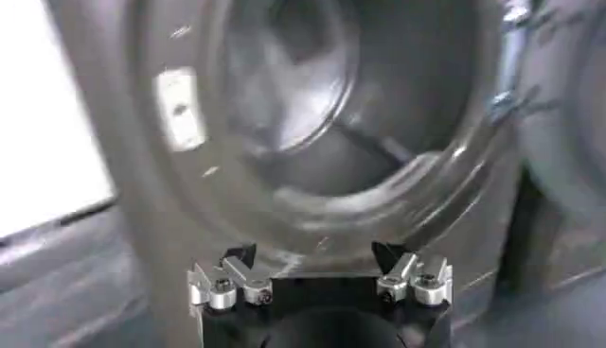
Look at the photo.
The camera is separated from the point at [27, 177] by 87.2 cm.
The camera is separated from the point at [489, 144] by 50.9 cm.
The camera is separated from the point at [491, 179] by 55.5 cm.
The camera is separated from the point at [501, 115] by 49.0 cm.
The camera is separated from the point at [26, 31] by 80.0 cm.
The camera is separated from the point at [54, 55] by 82.9 cm.
